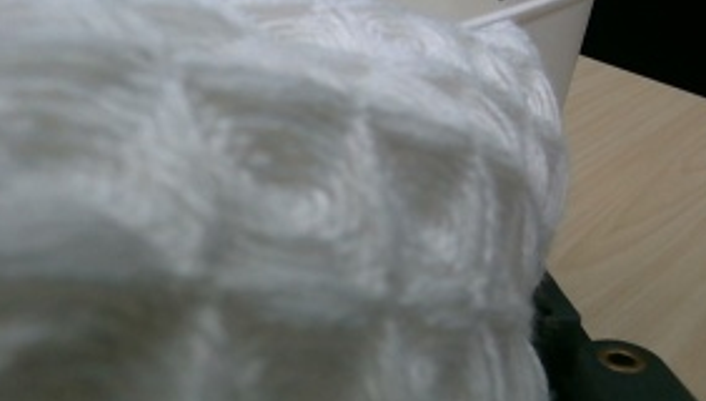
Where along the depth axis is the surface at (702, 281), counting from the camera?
10.4 inches
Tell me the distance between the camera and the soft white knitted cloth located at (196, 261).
1.9 inches
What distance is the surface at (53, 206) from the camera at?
1.8 inches
